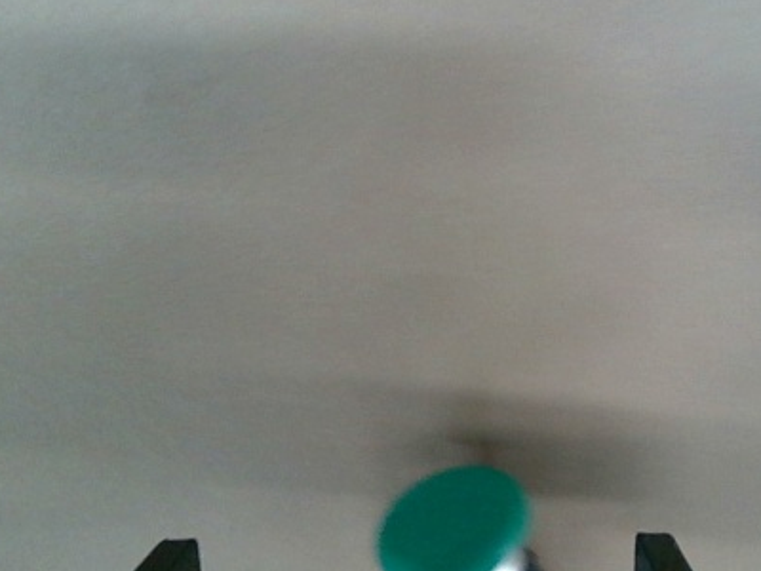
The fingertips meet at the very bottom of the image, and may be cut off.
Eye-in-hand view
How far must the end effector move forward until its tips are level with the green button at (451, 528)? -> It's 1.2 cm.
